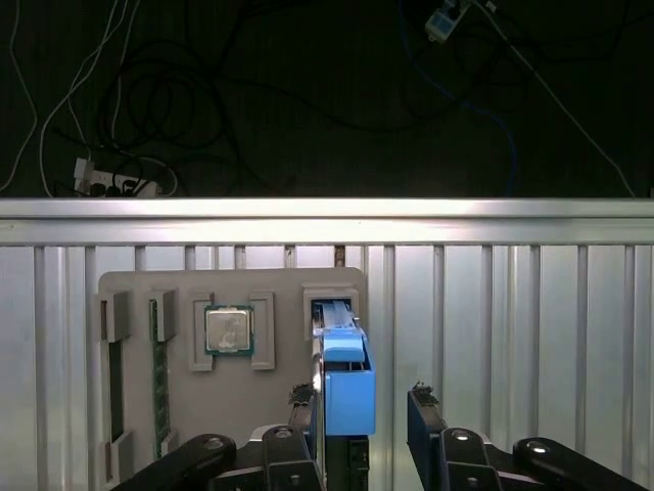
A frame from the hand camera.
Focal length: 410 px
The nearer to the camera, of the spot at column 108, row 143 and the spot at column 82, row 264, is the spot at column 82, row 264.
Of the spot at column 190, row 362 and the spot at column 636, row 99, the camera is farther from the spot at column 636, row 99.
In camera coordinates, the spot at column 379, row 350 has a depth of 32.5cm.
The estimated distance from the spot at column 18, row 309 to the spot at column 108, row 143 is 96.6cm.
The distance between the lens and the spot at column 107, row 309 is 28.9cm.
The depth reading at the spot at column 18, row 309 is 31.4cm.
